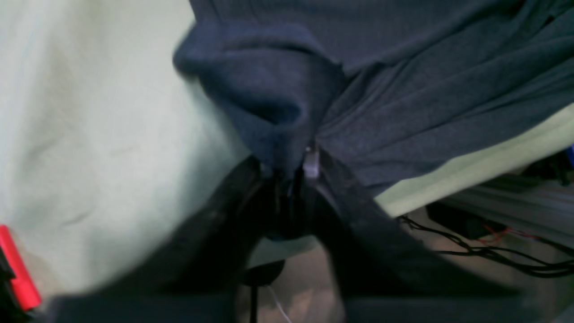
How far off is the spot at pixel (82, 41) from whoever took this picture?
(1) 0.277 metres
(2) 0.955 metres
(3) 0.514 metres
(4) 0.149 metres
(4)
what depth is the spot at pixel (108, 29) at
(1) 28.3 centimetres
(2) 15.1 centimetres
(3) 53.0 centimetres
(2)
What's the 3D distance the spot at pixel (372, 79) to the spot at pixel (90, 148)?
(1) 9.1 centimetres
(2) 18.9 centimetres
(2)
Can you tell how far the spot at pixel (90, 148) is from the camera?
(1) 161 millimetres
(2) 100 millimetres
(1)
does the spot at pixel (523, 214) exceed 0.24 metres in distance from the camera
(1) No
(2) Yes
(2)
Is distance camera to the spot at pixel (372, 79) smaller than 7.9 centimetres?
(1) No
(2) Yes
(1)
